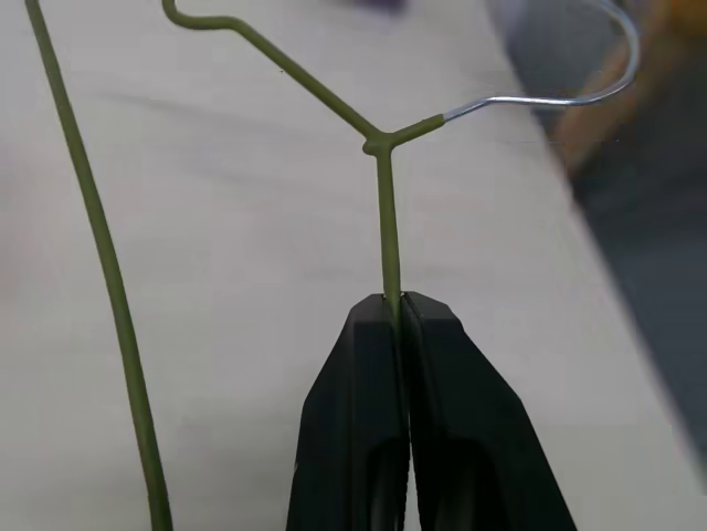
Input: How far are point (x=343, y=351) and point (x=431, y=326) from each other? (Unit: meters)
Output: 0.016 m
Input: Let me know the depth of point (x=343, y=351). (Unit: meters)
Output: 0.074 m
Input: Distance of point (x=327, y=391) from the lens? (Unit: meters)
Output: 0.068 m
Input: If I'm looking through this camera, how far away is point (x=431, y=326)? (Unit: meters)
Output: 0.077 m
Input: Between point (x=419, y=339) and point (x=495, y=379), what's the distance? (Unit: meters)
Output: 0.014 m
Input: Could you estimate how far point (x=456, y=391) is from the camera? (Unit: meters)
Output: 0.065 m
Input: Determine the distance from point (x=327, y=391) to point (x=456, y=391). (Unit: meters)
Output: 0.020 m
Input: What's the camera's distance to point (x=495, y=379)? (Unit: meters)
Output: 0.067 m
